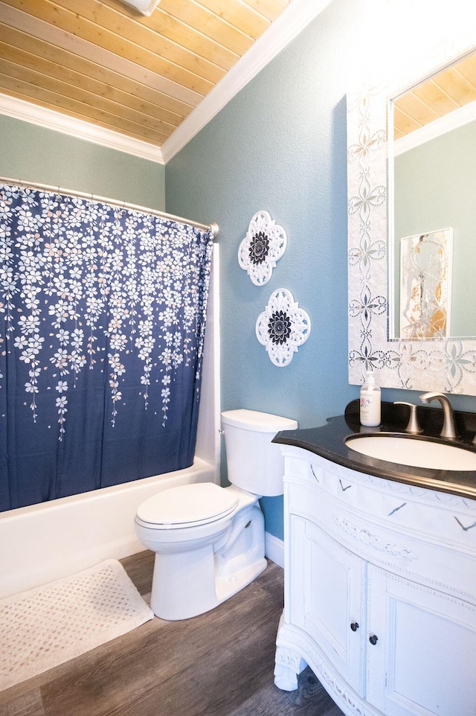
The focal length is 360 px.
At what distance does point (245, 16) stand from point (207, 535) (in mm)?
2262

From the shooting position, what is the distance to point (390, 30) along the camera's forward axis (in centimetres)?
127

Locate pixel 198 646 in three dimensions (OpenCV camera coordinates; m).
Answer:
(-0.15, 1.08, 1.35)

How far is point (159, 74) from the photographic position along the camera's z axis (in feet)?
6.45

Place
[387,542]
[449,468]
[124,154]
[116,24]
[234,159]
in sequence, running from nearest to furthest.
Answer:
[387,542], [449,468], [116,24], [234,159], [124,154]

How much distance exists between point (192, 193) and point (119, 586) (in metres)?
2.36

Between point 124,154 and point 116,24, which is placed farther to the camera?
point 124,154

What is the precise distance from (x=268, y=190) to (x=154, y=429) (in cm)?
146

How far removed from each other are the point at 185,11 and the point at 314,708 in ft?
8.84

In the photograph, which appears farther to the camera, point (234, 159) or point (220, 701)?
point (234, 159)

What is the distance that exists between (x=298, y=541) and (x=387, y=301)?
2.86ft

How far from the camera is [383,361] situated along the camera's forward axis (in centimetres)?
132

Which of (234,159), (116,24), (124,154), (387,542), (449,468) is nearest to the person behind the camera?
(387,542)

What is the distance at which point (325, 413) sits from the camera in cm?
158

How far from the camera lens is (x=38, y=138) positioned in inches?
90.5

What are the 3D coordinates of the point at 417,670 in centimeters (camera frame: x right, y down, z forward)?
(41, 71, 82)

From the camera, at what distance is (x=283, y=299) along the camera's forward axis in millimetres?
1739

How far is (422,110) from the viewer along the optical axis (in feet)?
3.92

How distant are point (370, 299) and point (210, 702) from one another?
1444 millimetres

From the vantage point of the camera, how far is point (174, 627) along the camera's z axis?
1.45m

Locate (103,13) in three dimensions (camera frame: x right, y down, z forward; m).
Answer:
(-0.60, -1.53, 1.60)

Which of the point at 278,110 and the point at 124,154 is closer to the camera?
the point at 278,110

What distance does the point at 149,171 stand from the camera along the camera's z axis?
2.75m
